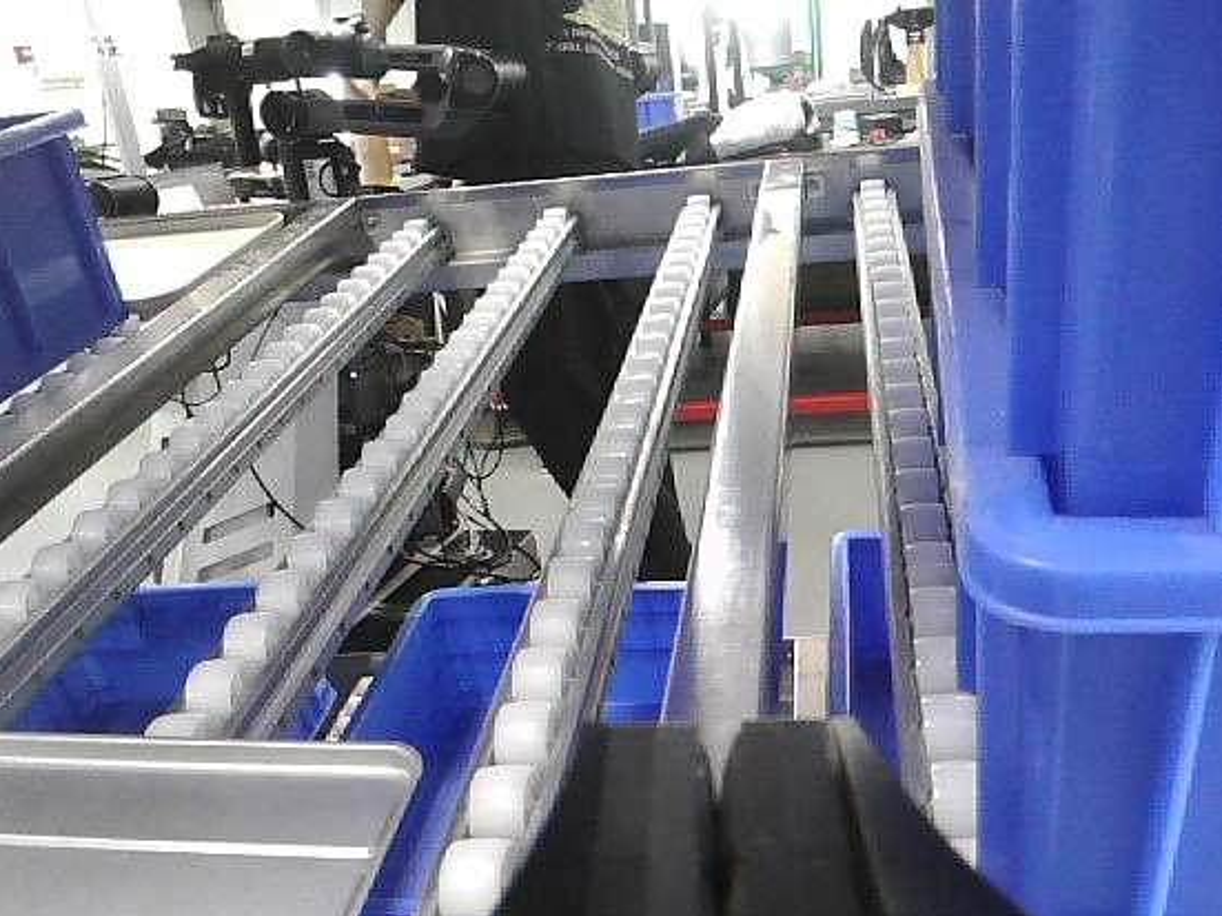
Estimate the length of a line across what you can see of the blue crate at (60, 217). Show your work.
Real size ≈ 19.4 cm
Edges: (60, 114), (60, 360)
Apparent size = 360 − 114 = 246 px
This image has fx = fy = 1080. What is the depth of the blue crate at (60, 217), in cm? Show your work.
Distance = focal length × real size ÷ apparent size = 1080 × 19.4 ÷ 246 = 85.2 cm
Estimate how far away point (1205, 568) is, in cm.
20.5
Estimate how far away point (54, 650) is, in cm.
53.0
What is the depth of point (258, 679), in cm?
49.4
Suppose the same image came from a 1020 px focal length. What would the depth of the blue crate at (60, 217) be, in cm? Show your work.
Distance = focal length × real size ÷ apparent size = 1020 × 19.4 ÷ 246 = 80.4 cm
